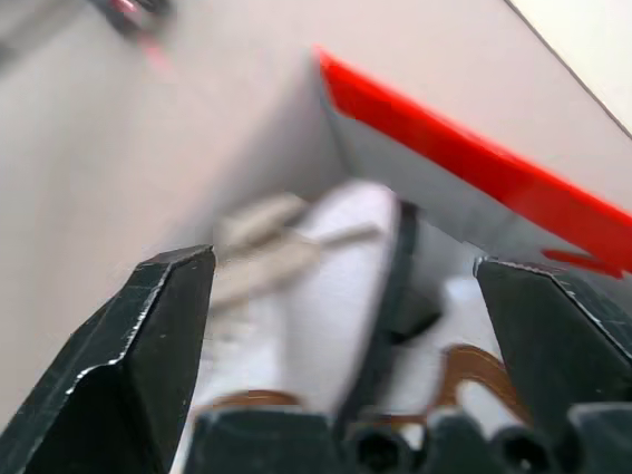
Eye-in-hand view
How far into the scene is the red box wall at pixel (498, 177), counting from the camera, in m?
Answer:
The red box wall at pixel (498, 177) sits about 0.128 meters away.
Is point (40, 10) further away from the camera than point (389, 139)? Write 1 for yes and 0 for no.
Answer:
1
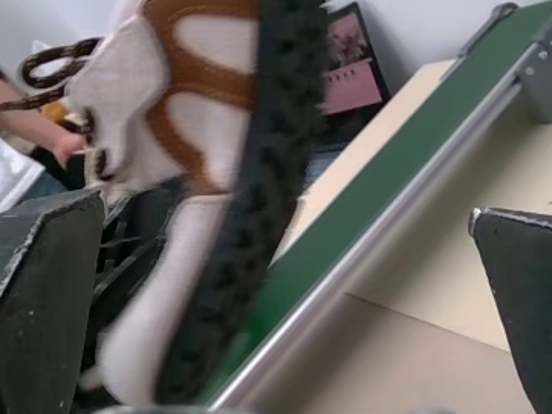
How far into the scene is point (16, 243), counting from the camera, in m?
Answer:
Point (16, 243) sits about 0.071 meters away.
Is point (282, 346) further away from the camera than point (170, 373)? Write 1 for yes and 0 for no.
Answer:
1
